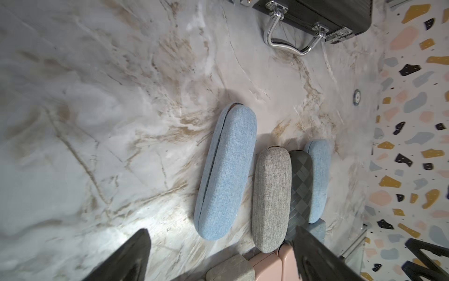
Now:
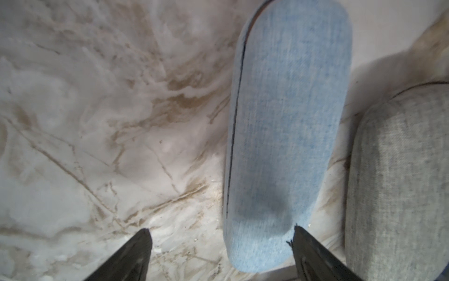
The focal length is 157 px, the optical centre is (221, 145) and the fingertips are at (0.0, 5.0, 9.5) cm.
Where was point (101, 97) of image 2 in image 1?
[138, 115]
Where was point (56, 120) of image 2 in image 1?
[94, 121]
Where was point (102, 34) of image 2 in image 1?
[153, 85]
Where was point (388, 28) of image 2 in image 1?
[265, 123]
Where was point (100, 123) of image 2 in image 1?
[130, 131]
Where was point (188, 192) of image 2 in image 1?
[174, 188]
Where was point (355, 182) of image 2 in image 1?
[257, 183]
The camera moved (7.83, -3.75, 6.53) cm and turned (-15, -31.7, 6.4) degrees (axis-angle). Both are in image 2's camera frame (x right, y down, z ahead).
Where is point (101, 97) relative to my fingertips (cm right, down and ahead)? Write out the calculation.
Same point in image 1: (138, 115)
Lens distortion: small
Corrected for the turn = (138, 115) rotated by (15, 31.7, -6.4) degrees = (224, 80)
Shift in x = 224 − 101 = 123 px
Pixels from centre = 224 − 221 = 3 px
Depth = (focal length × move right − pixels from centre × move ahead) / shift = (157 × 7.83 − 3 × 6.53) / 123 = (1229.31 − 19.59) / 123 = 1209.72 / 123 = 9.8 cm
Right of the camera = (x − centre x) × depth / focal length = (101 − 221) × 9.8 / 157 = -7.5 cm
Down from the camera = (y − centre y) × depth / focal length = (97 − 145) × 9.8 / 157 = -3.0 cm
Offset = (right, down, depth) − fingertips = (-7.5, -3.0, 9.8) − (0.0, 5.0, 9.5) = (-7.5, -8.0, 0.3) cm
Between the fingers? no
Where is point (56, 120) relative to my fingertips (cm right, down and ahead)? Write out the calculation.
Same point in image 1: (94, 121)
Lens distortion: small
Corrected for the turn = (94, 121) rotated by (15, 31.7, -6.4) degrees = (194, 94)
Shift in x = 194 − 56 = 138 px
Pixels from centre = 194 − 221 = -27 px
Depth = (focal length × move right − pixels from centre × move ahead) / shift = (157 × 7.83 − (-27) × 6.53) / 138 = (1229.31 − (-176.31)) / 138 = 1405.62 / 138 = 10.2 cm
Right of the camera = (x − centre x) × depth / focal length = (56 − 221) × 10.2 / 157 = -10.7 cm
Down from the camera = (y − centre y) × depth / focal length = (120 − 145) × 10.2 / 157 = -1.6 cm
Offset = (right, down, depth) − fingertips = (-10.7, -1.6, 10.2) − (0.0, 5.0, 9.5) = (-10.7, -6.6, 0.7) cm
Between the fingers? no
